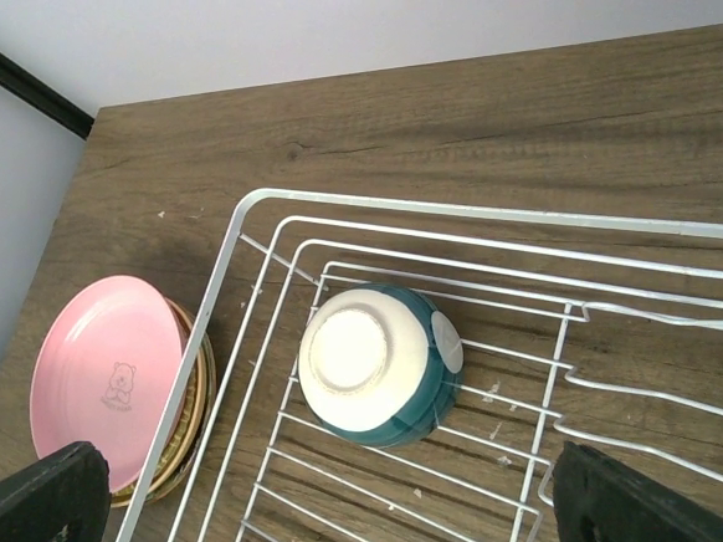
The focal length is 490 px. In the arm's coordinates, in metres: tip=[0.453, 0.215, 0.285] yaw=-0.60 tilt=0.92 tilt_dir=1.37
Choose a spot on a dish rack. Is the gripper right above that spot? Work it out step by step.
Dish rack: pixel (517, 286)
Going straight down, the gripper lands at: (516, 488)
Offset right in the picture ≈ 0.020 m
Offset up in the picture ≈ 0.136 m
Picture right, in the arm's axes = (cos(yaw), sin(yaw)) = (cos(-0.60), sin(-0.60)) = (0.825, -0.565)
Picture up, in the arm's axes = (-sin(yaw), cos(yaw)) = (0.565, 0.825)
Move = offset right × picture right + offset up × picture up = 0.020 × (0.825, -0.565) + 0.136 × (0.565, 0.825) = (0.093, 0.101) m
Target = tip + move = (0.453, 0.215) + (0.093, 0.101) = (0.546, 0.316) m
Distance to move = √(0.093² + 0.101²) = 0.137 m
Lined up (within 0.02 m)? 0.137 ≥ 0.02, so no
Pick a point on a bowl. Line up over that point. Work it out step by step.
Bowl: pixel (381, 353)
Going straight down, the gripper lands at: (516, 488)
Offset right in the picture ≈ -0.057 m
Offset up in the picture ≈ 0.076 m
Picture right, in the arm's axes = (cos(yaw), sin(yaw)) = (cos(-0.60), sin(-0.60)) = (0.825, -0.565)
Picture up, in the arm's axes = (-sin(yaw), cos(yaw)) = (0.565, 0.825)
Move = offset right × picture right + offset up × picture up = -0.057 × (0.825, -0.565) + 0.076 × (0.565, 0.825) = (-0.004, 0.095) m
Target = tip + move = (0.453, 0.215) + (-0.004, 0.095) = (0.449, 0.310) m
Distance to move = √((-0.004)² + 0.095²) = 0.095 m
Already lined up (within 0.02 m)? 0.095 ≥ 0.02, so no
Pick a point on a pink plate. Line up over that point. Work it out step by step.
Pink plate: pixel (108, 361)
Going straight down, the gripper lands at: (516, 488)
Offset right in the picture ≈ -0.356 m
Offset up in the picture ≈ 0.115 m
Picture right, in the arm's axes = (cos(yaw), sin(yaw)) = (cos(-0.60), sin(-0.60)) = (0.825, -0.565)
Picture up, in the arm's axes = (-sin(yaw), cos(yaw)) = (0.565, 0.825)
Move = offset right × picture right + offset up × picture up = -0.356 × (0.825, -0.565) + 0.115 × (0.565, 0.825) = (-0.229, 0.296) m
Target = tip + move = (0.453, 0.215) + (-0.229, 0.296) = (0.224, 0.511) m
Distance to move = √((-0.229)² + 0.296²) = 0.374 m
Already lined up (within 0.02 m)? 0.374 ≥ 0.02, so no
